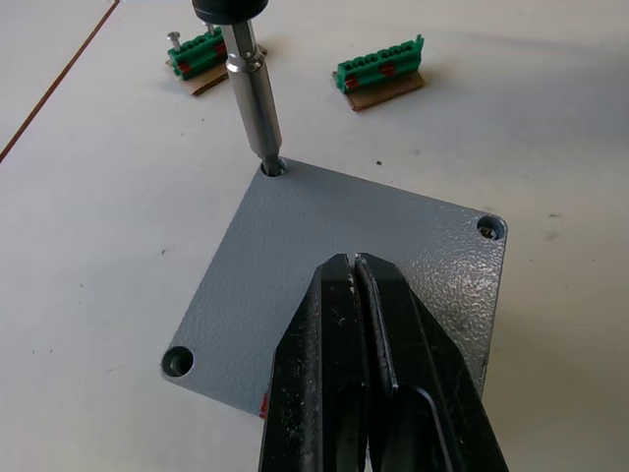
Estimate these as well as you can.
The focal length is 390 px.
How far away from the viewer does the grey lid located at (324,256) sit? Around 0.105 m
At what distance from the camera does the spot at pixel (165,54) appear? Around 0.227 m
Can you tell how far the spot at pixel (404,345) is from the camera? Around 0.064 m
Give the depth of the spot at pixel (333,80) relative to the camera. Around 0.215 m
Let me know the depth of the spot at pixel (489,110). Around 0.203 m
